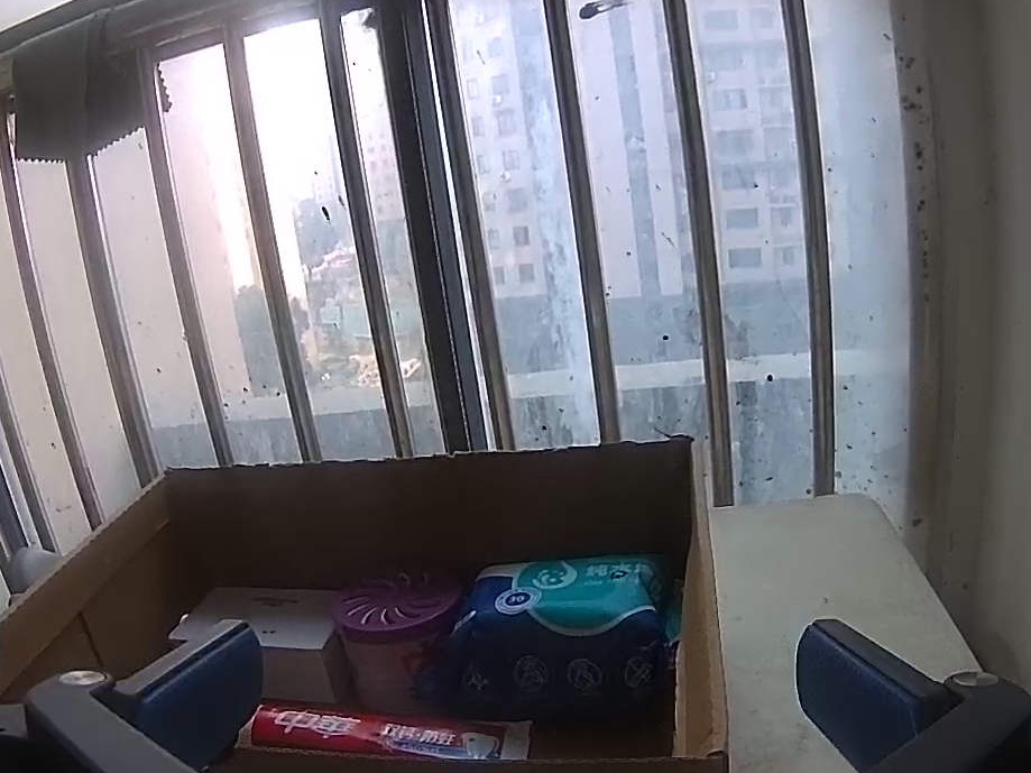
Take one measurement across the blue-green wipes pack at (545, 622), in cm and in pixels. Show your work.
Physical size ≈ 7.8 cm
Endpoints: (542, 560), (550, 723)
Apparent size = √((550 - 542)² + (723 - 560)²) = 163 px
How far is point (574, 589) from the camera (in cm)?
37.7
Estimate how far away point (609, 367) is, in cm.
93.1
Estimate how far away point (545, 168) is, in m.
0.882
